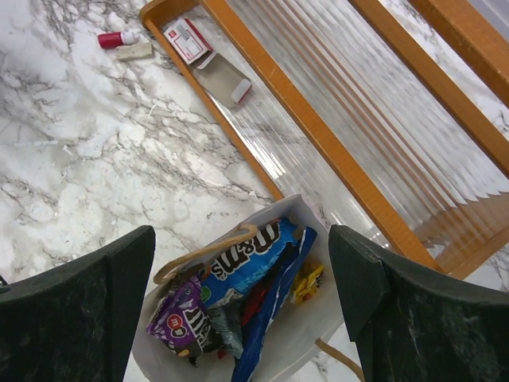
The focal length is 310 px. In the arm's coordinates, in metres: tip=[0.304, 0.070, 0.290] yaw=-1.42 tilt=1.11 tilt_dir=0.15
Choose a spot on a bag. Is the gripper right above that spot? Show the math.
Bag: at (290, 348)
Where the gripper would land: (246, 247)
Gap right in the picture ≈ 0.034 m
Gap up in the picture ≈ -0.078 m
Picture right, in the arm's axes = (cos(yaw), sin(yaw)) = (cos(-1.42), sin(-1.42)) = (0.150, -0.989)
Picture up, in the arm's axes = (-sin(yaw), cos(yaw)) = (0.989, 0.150)
Move = gap right × picture right + gap up × picture up = 0.034 × (0.150, -0.989) + (-0.078) × (0.989, 0.150) = (-0.072, -0.045) m
Goal = tip + move = (0.304, 0.070) + (-0.072, -0.045) = (0.232, 0.025) m
Distance to move = √((-0.072)² + (-0.045)²) = 0.085 m
Lined up (within 0.02 m)? 0.085 ≥ 0.02, so no
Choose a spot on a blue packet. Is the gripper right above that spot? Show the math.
Blue packet: at (255, 329)
Where the gripper would land: (246, 247)
Gap right in the picture ≈ 0.007 m
Gap up in the picture ≈ -0.065 m
Picture right, in the arm's axes = (cos(yaw), sin(yaw)) = (cos(-1.42), sin(-1.42)) = (0.150, -0.989)
Picture up, in the arm's axes = (-sin(yaw), cos(yaw)) = (0.989, 0.150)
Move = gap right × picture right + gap up × picture up = 0.007 × (0.150, -0.989) + (-0.065) × (0.989, 0.150) = (-0.063, -0.017) m
Goal = tip + move = (0.304, 0.070) + (-0.063, -0.017) = (0.241, 0.053) m
Distance to move = √((-0.063)² + (-0.017)²) = 0.065 m
Lined up (within 0.02 m)? 0.065 ≥ 0.02, so no
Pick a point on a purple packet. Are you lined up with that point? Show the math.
Purple packet: at (180, 320)
Where the gripper would land: (246, 247)
Gap right in the picture ≈ -0.048 m
Gap up in the picture ≈ -0.055 m
Picture right, in the arm's axes = (cos(yaw), sin(yaw)) = (cos(-1.42), sin(-1.42)) = (0.150, -0.989)
Picture up, in the arm's axes = (-sin(yaw), cos(yaw)) = (0.989, 0.150)
Move = gap right × picture right + gap up × picture up = -0.048 × (0.150, -0.989) + (-0.055) × (0.989, 0.150) = (-0.062, 0.039) m
Goal = tip + move = (0.304, 0.070) + (-0.062, 0.039) = (0.242, 0.109) m
Distance to move = √((-0.062)² + 0.039²) = 0.073 m
Lined up (within 0.02 m)? 0.073 ≥ 0.02, so no
